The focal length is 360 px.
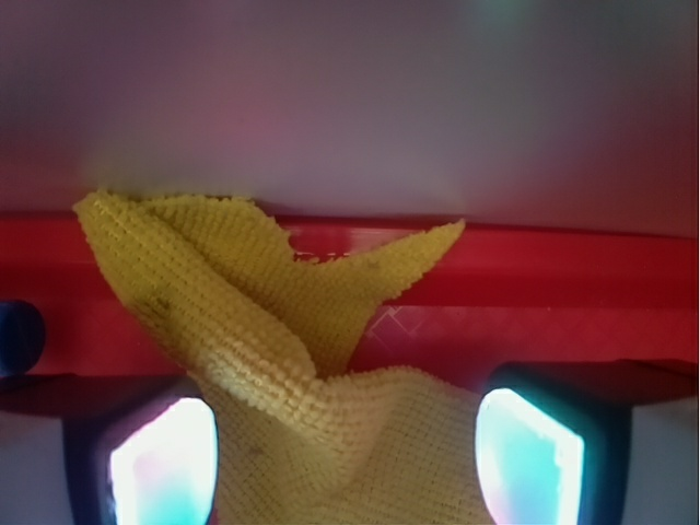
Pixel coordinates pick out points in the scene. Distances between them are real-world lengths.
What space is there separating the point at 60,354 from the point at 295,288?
0.071 m

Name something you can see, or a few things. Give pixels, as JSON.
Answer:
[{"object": "cloth", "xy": [328, 415]}]

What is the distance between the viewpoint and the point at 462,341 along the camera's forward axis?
0.104 m

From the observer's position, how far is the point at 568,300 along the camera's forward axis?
0.357 ft

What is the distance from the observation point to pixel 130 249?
0.088 meters

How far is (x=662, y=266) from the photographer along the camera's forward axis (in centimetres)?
11.3

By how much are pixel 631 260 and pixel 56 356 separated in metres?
0.181

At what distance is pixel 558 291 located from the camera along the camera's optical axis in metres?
0.109

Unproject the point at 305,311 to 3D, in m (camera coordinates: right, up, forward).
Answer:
(-0.007, -0.012, 0.099)

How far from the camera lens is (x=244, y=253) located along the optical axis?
9.5 centimetres

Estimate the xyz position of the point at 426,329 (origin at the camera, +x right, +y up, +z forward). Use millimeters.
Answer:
(27, -18, 104)

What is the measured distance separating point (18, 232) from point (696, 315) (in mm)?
223

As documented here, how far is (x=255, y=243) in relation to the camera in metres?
0.096

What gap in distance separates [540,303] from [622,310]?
0.103 feet

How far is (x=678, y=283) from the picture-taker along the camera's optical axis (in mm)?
113
